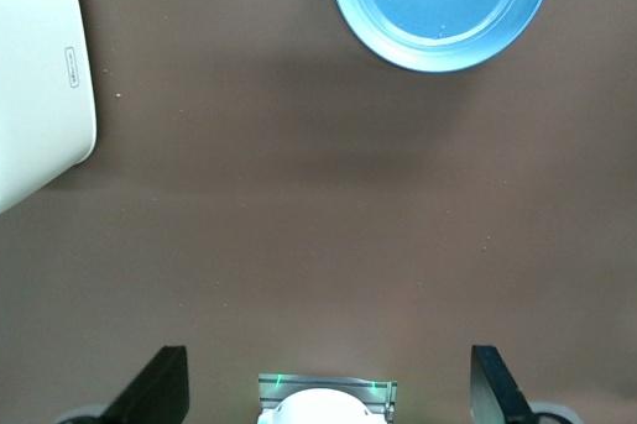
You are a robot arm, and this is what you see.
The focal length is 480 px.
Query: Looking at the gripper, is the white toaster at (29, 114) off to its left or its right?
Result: left
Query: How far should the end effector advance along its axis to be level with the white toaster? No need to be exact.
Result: 9 inches
